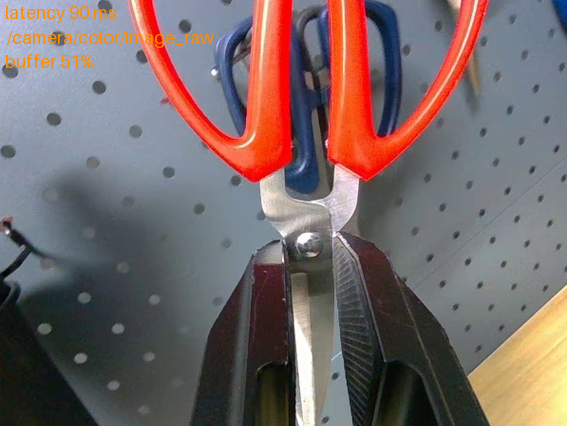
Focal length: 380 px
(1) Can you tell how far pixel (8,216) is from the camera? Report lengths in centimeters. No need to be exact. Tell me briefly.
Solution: Estimated at 17 cm.
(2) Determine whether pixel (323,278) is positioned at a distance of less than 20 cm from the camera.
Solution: yes
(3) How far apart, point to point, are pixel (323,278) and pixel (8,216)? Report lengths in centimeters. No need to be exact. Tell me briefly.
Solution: ~16 cm
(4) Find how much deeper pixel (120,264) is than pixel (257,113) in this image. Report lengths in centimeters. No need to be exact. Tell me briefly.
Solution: 11 cm more distance.
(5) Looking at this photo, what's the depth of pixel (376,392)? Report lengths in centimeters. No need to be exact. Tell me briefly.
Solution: Roughly 6 cm from the viewpoint.
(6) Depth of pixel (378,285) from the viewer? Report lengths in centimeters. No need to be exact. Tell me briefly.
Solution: Around 7 cm.
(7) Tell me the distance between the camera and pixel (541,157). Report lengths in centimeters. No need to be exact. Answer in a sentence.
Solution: It's roughly 28 cm from the lens.
